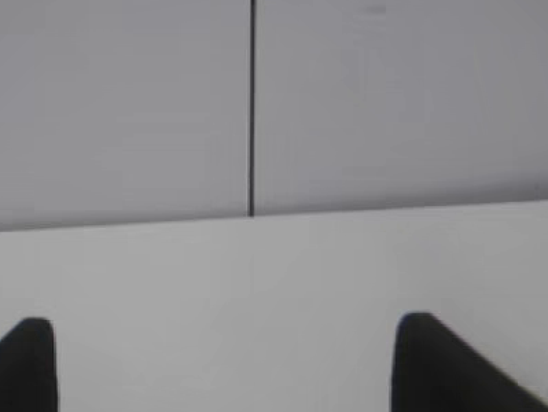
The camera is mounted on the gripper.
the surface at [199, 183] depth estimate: 28.8 inches
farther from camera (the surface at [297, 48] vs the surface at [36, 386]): the surface at [297, 48]
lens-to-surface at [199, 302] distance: 24.7 inches
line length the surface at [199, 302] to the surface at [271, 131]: 7.9 inches
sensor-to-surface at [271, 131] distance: 28.0 inches
